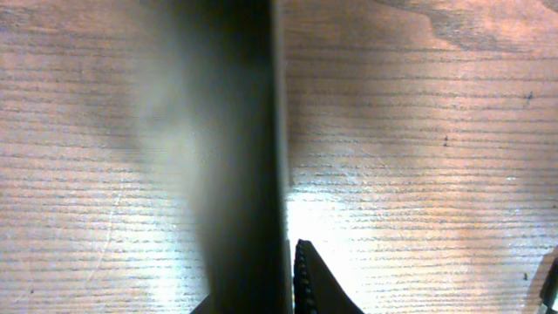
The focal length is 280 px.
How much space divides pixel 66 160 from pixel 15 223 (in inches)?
1.42

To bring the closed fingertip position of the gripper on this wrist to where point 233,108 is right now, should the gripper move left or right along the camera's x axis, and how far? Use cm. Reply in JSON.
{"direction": "left", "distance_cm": 1.7}

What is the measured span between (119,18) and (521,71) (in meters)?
0.154

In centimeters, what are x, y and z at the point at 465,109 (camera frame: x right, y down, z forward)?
(7.6, -2.0, 11.6)

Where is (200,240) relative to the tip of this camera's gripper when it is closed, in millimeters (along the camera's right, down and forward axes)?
(-34, 2, 26)

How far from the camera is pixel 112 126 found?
0.348 ft

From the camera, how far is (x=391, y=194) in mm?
123

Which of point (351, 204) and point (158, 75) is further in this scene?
point (351, 204)

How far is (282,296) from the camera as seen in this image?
5.16 inches

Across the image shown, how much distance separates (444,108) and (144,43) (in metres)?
0.118

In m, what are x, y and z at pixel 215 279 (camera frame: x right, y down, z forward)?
(-0.029, 0.055, 0.127)

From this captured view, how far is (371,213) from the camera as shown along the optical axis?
0.410 ft

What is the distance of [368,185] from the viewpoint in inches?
4.76

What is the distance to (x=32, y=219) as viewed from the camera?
0.113 m

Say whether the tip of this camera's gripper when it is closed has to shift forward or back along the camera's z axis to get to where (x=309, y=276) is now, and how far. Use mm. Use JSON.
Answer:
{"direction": "back", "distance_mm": 26}

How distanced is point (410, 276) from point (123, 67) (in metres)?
0.153

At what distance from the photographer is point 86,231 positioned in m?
0.116

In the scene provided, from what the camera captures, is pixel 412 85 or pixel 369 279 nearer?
pixel 412 85

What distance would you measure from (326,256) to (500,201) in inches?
3.31

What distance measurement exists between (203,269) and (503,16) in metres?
0.159

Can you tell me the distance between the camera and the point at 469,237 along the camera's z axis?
0.133 meters

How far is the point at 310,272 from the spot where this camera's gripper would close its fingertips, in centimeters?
2.6

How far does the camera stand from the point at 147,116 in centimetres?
10.6

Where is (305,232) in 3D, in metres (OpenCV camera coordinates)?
(0.011, 0.033, 0.124)

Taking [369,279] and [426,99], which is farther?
[369,279]
